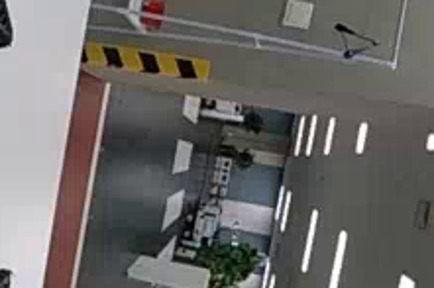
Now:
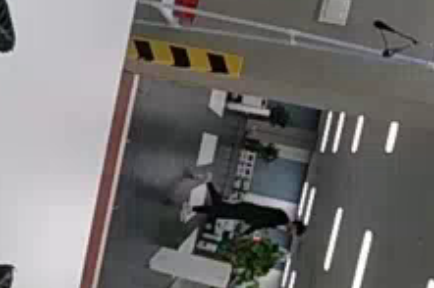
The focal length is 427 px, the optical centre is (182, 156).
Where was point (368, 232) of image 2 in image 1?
[343, 232]
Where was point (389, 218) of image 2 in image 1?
[362, 218]
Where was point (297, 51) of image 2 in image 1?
[262, 55]
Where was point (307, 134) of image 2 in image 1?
[282, 139]
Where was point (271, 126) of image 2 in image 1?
[246, 132]
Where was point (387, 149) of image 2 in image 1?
[358, 150]
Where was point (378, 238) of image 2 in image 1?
[352, 237]
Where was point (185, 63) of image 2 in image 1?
[154, 69]
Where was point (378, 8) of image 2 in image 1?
[339, 12]
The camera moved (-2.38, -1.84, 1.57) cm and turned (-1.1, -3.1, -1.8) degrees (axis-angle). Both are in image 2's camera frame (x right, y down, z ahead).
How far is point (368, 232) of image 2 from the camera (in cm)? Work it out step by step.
Match in image 1: (343, 232)
Lens distortion: small
With the camera's turn undone = (343, 232) rotated by (1.1, 3.1, 1.8) degrees = (367, 231)
Shift in x = 367 - 368 = -1 px, too small to triangulate
Estimated depth: about 601.2 cm
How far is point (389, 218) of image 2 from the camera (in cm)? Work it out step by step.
Match in image 1: (362, 218)
Lens distortion: small
With the camera's turn undone = (362, 218) rotated by (1.1, 3.1, 1.8) degrees = (387, 217)
Shift in x = 387 - 389 = -2 px, too small to triangulate
Estimated depth: about 531.9 cm
